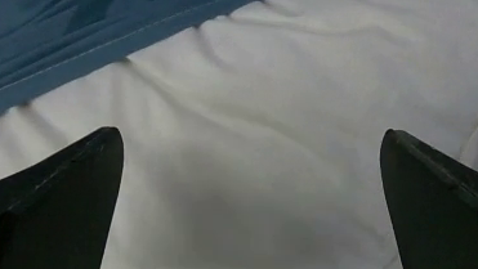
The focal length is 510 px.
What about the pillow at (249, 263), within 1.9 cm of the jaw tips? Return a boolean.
False
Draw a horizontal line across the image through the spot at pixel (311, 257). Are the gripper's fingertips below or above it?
Above
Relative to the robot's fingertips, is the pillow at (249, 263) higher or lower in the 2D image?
Lower
